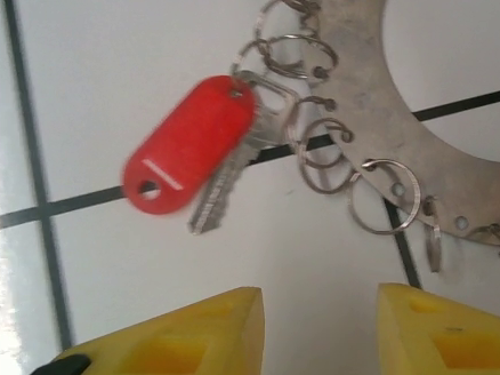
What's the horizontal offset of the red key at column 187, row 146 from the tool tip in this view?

3.9 centimeters to the left

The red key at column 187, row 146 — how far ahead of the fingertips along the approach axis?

5.1 centimeters

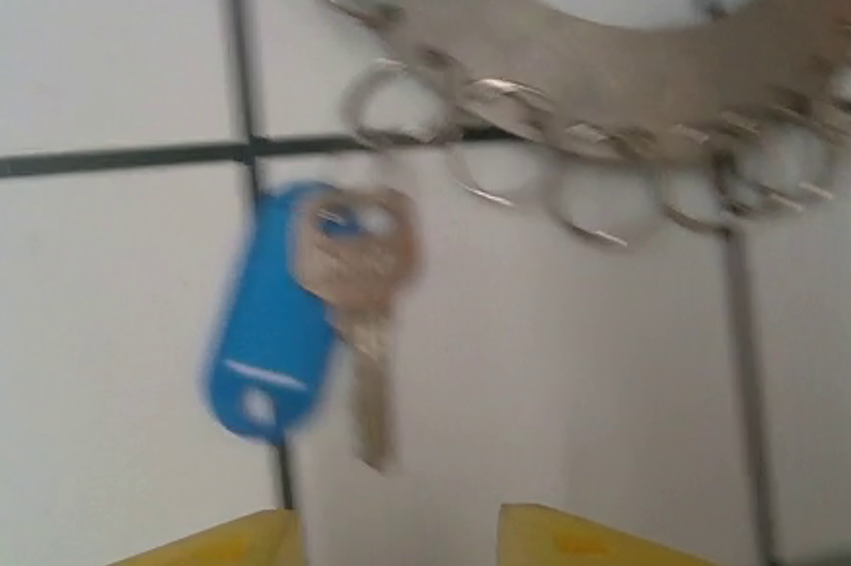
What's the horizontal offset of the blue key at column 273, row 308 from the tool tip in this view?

2.3 centimeters to the left

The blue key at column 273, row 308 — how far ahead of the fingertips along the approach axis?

5.6 centimeters

